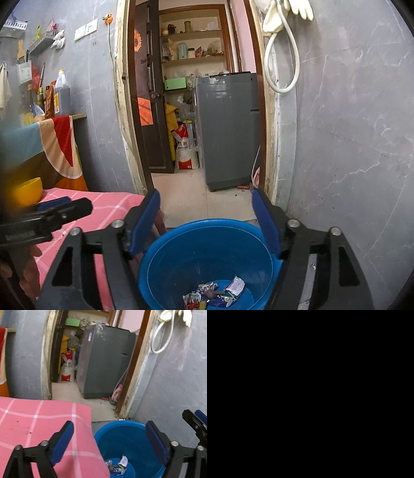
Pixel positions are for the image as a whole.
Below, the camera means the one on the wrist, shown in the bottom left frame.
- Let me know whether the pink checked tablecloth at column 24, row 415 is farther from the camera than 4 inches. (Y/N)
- Y
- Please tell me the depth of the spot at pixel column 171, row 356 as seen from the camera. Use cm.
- The depth is 60.5 centimetres.
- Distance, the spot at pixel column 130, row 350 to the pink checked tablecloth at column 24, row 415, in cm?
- I get 115.1 centimetres.
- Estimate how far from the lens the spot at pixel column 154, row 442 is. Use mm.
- 75 millimetres from the camera.
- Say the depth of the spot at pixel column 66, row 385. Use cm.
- Depth: 141.8 centimetres.
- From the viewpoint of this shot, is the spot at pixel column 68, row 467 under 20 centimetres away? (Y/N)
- Y
